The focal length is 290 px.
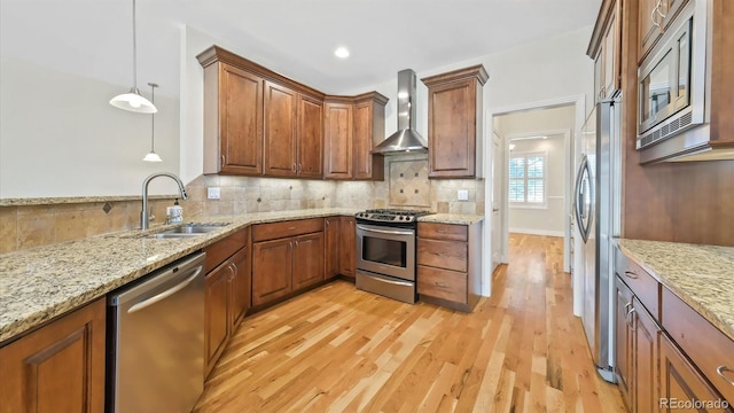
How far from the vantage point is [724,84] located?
1.03 metres

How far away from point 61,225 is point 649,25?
3.24 metres

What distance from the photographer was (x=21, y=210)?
1332 millimetres

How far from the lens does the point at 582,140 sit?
2.49 m

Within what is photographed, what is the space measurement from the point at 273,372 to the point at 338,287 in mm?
1566

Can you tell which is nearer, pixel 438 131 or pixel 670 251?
pixel 670 251

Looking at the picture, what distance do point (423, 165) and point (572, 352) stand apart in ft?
7.62

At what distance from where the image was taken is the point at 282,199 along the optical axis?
12.0 ft

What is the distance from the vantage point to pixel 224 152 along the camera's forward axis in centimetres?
268

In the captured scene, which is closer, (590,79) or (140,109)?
(140,109)

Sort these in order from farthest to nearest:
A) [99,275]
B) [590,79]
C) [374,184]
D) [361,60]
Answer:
1. [374,184]
2. [361,60]
3. [590,79]
4. [99,275]

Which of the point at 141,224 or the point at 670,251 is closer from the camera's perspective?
the point at 670,251

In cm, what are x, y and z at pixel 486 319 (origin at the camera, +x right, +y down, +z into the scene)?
(109, 102, 259)

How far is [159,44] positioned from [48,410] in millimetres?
3343

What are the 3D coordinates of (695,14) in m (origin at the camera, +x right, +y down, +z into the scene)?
(1.27, -0.74, 1.10)

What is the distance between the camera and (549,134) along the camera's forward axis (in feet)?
15.5

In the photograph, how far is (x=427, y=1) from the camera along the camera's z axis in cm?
233

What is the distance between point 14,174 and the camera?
10.4 ft

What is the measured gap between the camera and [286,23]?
2.62 m

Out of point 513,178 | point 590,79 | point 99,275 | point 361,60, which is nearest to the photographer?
point 99,275

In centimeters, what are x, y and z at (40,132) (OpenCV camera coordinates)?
(-386, -88, 338)

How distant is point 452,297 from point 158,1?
357cm

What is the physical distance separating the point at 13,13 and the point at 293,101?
2374mm
